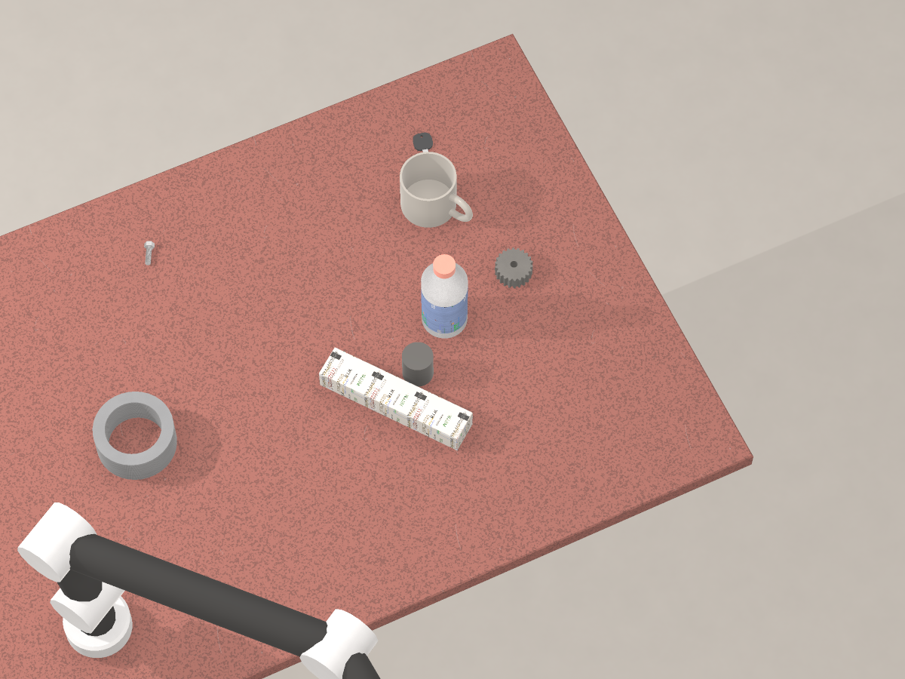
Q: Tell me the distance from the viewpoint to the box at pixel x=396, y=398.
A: Approximately 3.58 m
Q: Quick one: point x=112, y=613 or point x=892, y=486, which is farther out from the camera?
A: Point x=892, y=486
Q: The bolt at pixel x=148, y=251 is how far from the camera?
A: Approximately 3.72 m
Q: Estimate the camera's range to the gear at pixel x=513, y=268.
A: Approximately 3.69 m
